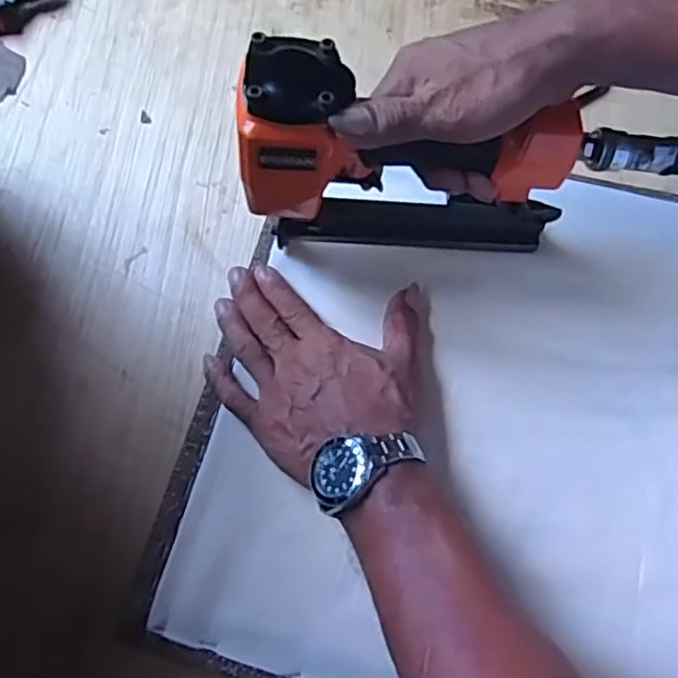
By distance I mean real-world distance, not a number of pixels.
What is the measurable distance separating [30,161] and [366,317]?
1.079ft

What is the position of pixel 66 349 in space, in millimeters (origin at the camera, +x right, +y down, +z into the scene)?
(-208, 8, 515)

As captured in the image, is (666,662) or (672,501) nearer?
(666,662)

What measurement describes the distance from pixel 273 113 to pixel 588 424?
287 millimetres

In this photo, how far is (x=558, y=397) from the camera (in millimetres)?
458

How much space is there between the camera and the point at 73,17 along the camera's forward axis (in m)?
0.631

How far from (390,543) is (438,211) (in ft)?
0.755

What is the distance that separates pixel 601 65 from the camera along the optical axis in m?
0.337

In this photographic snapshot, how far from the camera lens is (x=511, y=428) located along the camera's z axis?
45.3 centimetres

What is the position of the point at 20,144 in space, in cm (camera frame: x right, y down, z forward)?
(-27.5, -16.8, 58.1)

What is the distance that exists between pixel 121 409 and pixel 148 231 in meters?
0.149

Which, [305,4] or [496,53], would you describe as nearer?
[496,53]

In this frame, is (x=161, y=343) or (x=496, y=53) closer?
(x=496, y=53)

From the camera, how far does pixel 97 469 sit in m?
0.489

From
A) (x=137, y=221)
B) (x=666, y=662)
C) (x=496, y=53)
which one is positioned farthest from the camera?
(x=137, y=221)

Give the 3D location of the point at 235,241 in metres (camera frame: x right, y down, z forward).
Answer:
(-0.084, -0.080, 0.546)

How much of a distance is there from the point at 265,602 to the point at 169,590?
6.0 cm

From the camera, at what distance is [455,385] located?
466 millimetres

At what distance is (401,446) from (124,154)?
36.5cm

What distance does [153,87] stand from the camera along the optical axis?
60.4 centimetres

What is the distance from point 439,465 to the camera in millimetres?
441

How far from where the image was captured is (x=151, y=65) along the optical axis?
616 millimetres

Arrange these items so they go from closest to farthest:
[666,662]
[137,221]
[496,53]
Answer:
[496,53]
[666,662]
[137,221]
